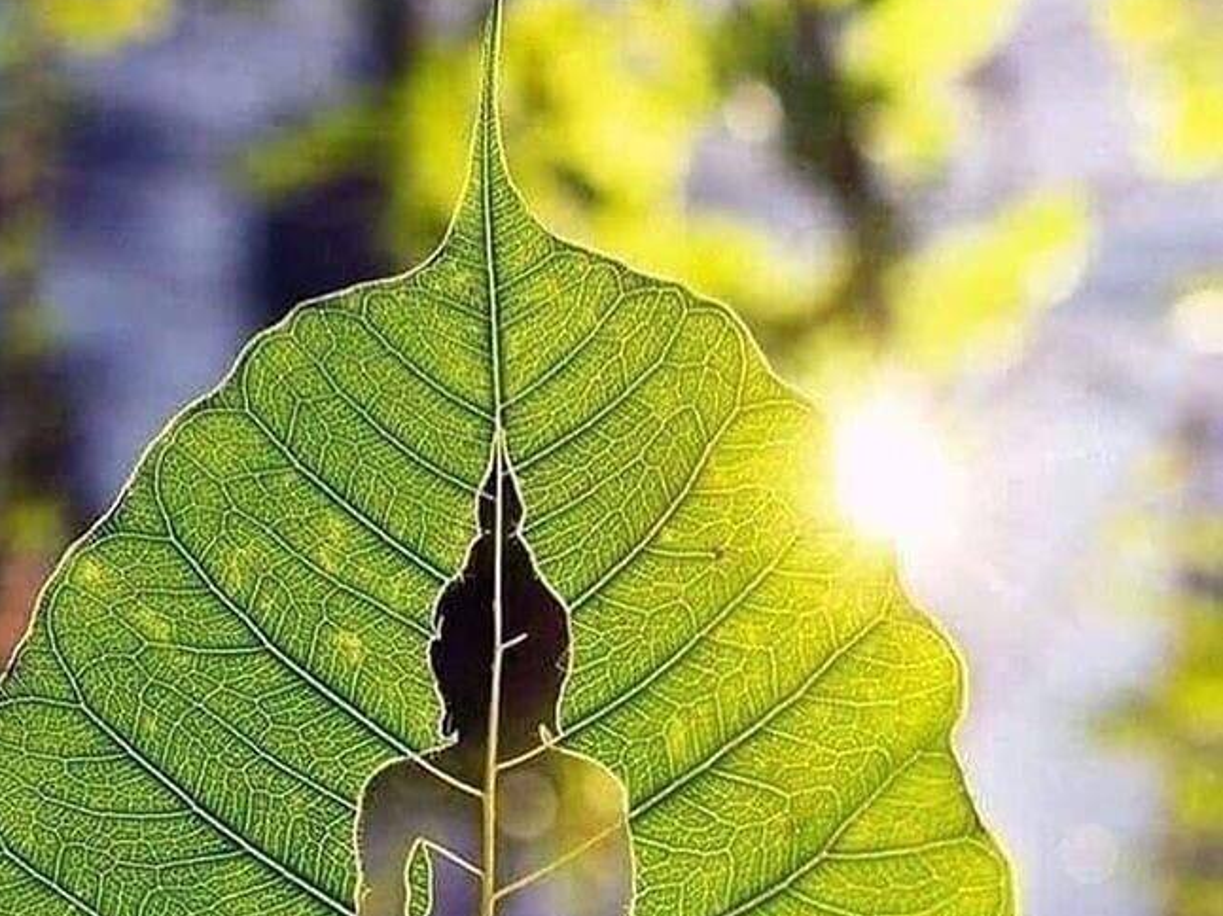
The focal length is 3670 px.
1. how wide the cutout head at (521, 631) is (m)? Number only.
0.013
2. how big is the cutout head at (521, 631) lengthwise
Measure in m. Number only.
0.029
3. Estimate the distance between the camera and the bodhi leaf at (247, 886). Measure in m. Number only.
0.367
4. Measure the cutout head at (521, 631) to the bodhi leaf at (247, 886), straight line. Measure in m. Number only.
0.038
